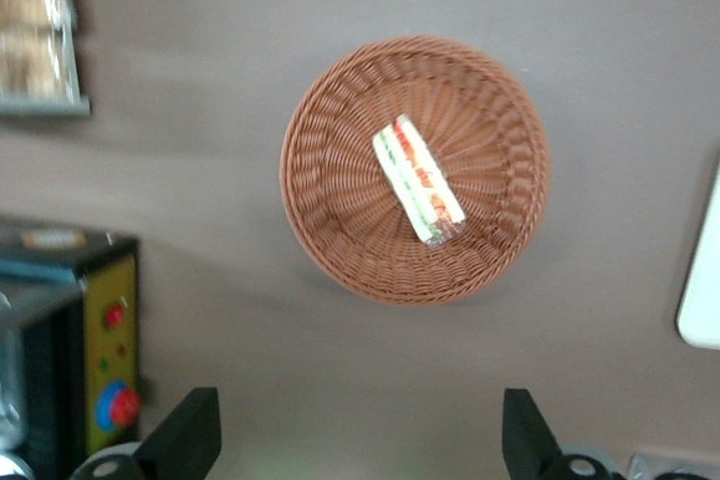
To get the round reddish-brown wicker basket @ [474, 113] straight ahead of the gripper, up or down in its camera view? Tell me briefly. -> Up, in its own frame.
What is the lateral distance, with direction, from the gripper tips to the round reddish-brown wicker basket? Tell me briefly. -> Looks like 9.8 cm to the right.
